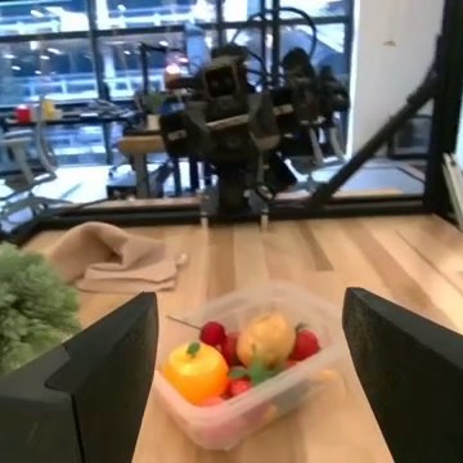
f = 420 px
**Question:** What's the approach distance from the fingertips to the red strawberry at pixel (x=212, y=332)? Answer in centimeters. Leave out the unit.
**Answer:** 20.8

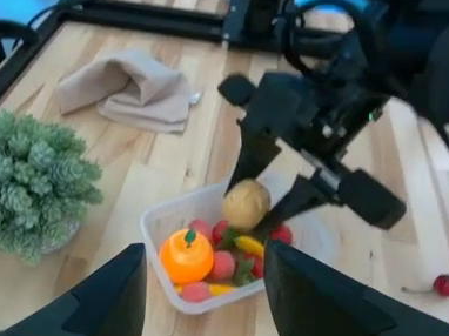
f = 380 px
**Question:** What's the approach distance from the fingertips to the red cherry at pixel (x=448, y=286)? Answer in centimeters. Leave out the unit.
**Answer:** 23.3

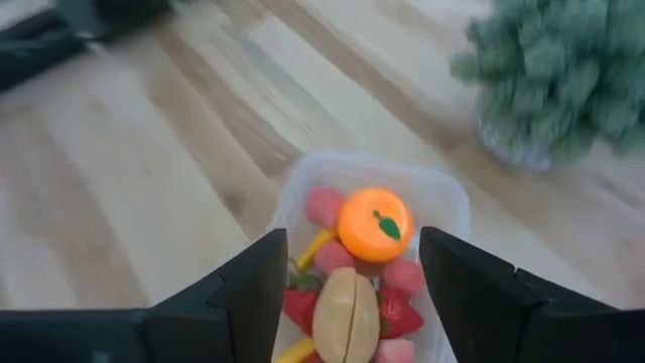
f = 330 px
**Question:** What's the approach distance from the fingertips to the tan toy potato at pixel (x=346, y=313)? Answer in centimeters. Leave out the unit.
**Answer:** 5.2

